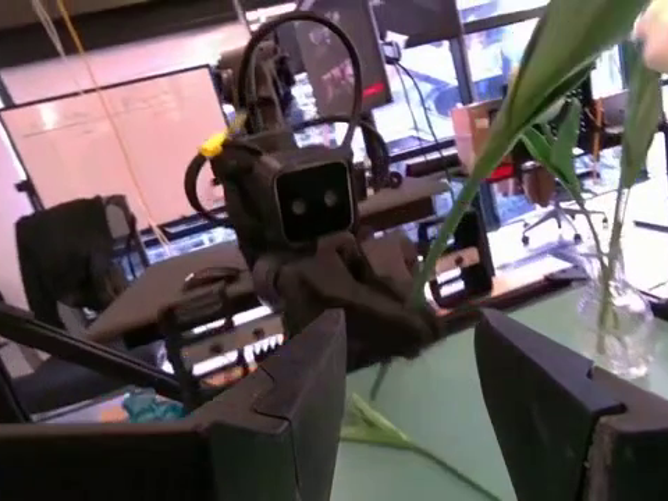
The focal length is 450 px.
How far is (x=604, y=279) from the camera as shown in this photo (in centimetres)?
40.6

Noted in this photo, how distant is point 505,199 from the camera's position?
3408 mm

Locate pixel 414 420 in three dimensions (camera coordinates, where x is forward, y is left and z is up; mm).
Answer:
(446, -81, -171)

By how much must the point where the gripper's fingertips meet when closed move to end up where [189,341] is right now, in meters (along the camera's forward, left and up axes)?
(0.106, 0.086, -0.023)

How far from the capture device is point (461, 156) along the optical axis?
237.5cm

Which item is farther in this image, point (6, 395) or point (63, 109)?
point (63, 109)

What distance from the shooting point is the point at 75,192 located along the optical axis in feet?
8.82

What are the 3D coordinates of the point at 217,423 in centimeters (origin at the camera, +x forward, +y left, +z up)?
(3.8, 0.9, -1.4)

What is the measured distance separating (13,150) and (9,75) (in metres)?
0.46

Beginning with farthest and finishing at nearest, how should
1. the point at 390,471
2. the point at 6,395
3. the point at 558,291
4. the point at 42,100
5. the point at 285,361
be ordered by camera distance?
the point at 42,100 > the point at 558,291 > the point at 6,395 > the point at 390,471 > the point at 285,361

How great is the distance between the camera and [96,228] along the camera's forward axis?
1999mm

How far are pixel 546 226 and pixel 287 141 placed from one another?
3.51m

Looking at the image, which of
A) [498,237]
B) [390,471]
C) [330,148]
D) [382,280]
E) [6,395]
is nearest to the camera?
[382,280]

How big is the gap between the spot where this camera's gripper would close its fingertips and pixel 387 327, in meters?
0.07

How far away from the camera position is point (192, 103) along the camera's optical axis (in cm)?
272.7

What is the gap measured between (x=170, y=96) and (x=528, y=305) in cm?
261.3

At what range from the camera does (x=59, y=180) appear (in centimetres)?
266.7

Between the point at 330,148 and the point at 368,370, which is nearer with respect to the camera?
the point at 330,148

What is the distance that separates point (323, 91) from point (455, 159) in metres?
1.49

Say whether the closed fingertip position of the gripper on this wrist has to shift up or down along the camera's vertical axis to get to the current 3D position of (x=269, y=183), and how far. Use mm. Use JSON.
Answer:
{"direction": "up", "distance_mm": 53}

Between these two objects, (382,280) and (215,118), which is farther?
(215,118)

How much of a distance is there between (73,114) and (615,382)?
3062mm

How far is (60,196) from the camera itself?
8.793ft

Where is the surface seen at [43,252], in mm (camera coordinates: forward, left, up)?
(1922, 1158, -9)

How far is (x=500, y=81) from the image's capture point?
3.49m

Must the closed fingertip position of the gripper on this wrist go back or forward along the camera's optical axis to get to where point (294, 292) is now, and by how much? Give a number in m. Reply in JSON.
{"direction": "forward", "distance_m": 0.104}

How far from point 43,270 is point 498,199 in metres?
2.90
